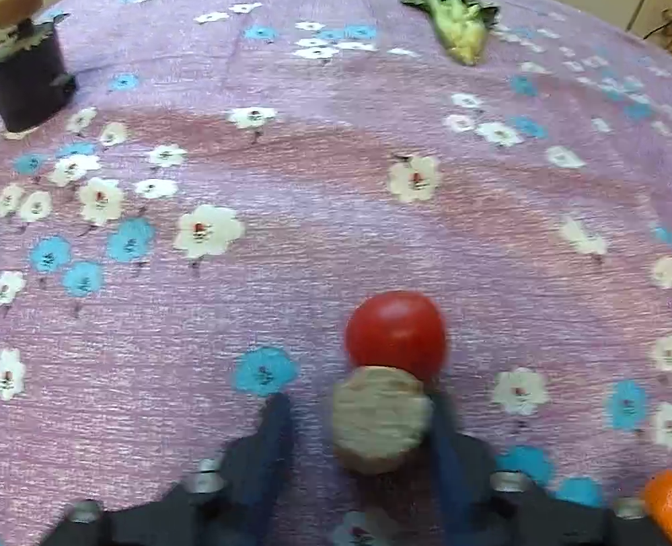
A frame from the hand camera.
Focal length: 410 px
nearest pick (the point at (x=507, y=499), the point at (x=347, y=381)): the point at (x=507, y=499)
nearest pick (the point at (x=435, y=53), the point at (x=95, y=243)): the point at (x=95, y=243)
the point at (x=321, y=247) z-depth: 16 cm
